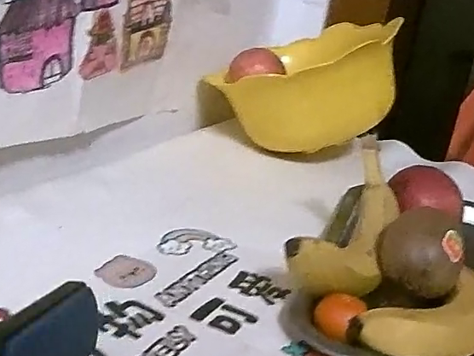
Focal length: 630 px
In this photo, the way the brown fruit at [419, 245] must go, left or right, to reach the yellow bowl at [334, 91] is left.
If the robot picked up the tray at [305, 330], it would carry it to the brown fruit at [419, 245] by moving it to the right in the frame.
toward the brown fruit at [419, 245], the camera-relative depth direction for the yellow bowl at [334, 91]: closer
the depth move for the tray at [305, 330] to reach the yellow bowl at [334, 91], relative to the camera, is farther
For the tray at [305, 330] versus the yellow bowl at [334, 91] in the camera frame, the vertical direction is down.
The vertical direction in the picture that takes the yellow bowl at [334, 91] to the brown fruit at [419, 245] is down.
